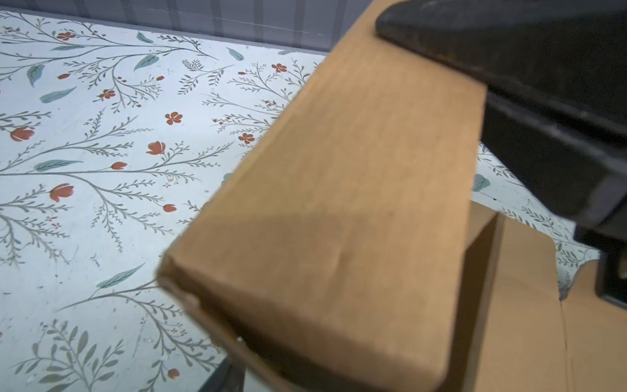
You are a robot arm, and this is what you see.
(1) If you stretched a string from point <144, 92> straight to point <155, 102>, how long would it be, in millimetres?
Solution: Roughly 19 millimetres in a straight line.
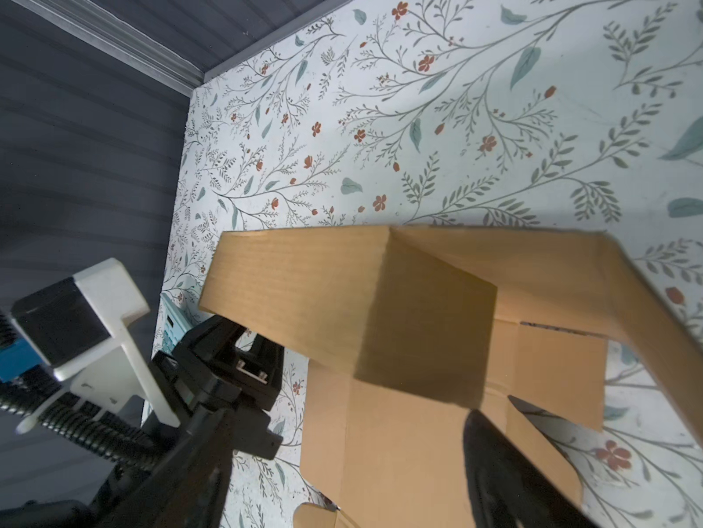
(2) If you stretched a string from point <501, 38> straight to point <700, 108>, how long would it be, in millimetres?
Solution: Roughly 138 millimetres in a straight line.
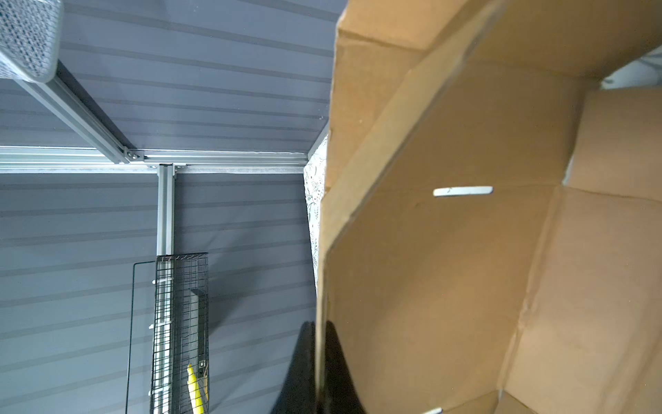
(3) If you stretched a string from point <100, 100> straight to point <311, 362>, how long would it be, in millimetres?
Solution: Roughly 553 millimetres in a straight line.
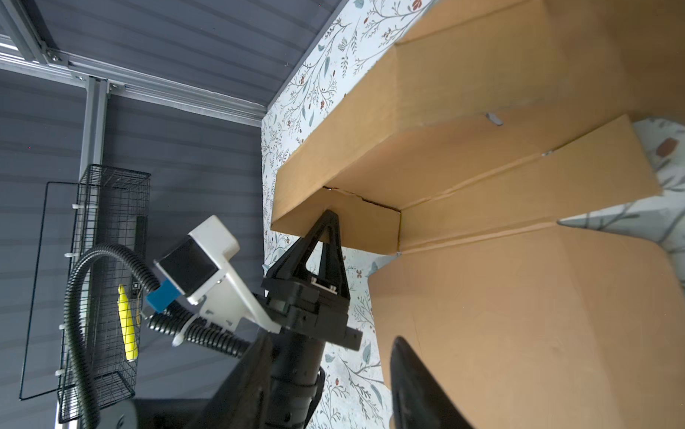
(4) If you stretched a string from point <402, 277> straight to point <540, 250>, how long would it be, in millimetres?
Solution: Roughly 136 millimetres in a straight line.
